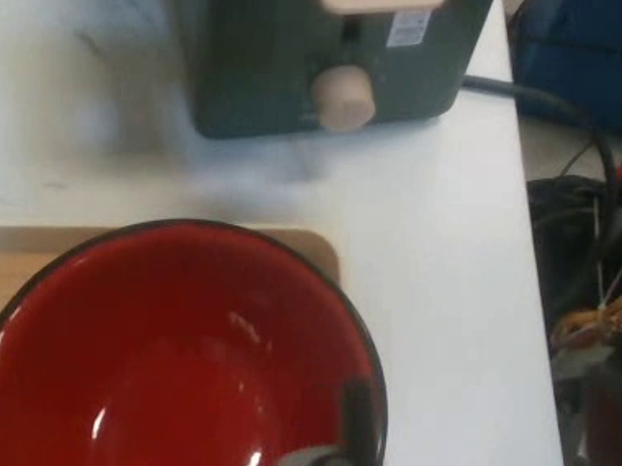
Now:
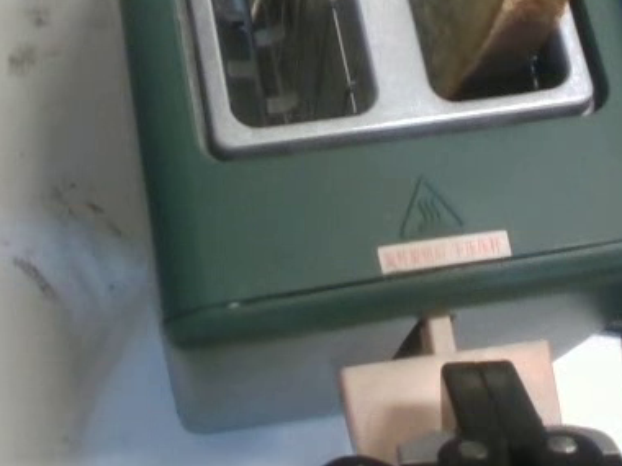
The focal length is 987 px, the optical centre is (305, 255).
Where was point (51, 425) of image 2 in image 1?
[101, 135]
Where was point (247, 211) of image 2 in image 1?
out of view
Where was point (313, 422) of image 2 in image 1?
[291, 143]
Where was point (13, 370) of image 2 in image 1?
[74, 100]
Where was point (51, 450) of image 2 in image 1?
[101, 150]
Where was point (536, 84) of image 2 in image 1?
out of view
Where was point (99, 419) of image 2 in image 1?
[135, 133]
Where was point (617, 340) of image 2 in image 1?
[511, 102]
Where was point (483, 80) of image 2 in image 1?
out of view
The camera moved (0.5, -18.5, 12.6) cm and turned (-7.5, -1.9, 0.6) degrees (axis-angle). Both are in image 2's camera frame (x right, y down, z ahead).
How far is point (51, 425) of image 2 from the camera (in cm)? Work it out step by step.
Same point in image 1: (101, 135)
Lens distortion: small
Without the rotation = (101, 135) rotated by (7.5, 1.9, -0.6) degrees = (128, 4)
Disparity in y = 4 − 425 = -421 px
Pixels from centre = 4 − 255 = -251 px
Depth = (focal length × move down − pixels from centre × move ahead) / disparity = (987 × (-18.5) − (-251) × 12.6) / (-421) = (-18259.5 − (-3162.6)) / (-421) = -15096.9 / (-421) = 35.9 cm
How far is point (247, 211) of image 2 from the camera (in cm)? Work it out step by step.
Same point in image 1: out of view, so can't triangulate
Estimated depth ≈ 21.9 cm
